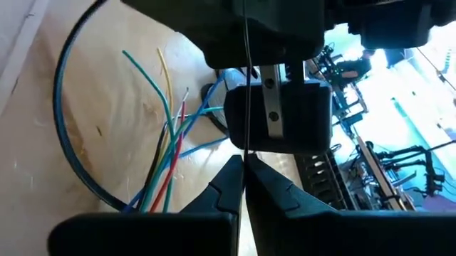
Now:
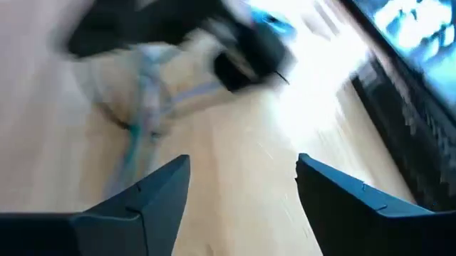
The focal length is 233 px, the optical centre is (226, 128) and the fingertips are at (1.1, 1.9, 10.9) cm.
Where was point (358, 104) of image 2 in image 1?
[296, 172]
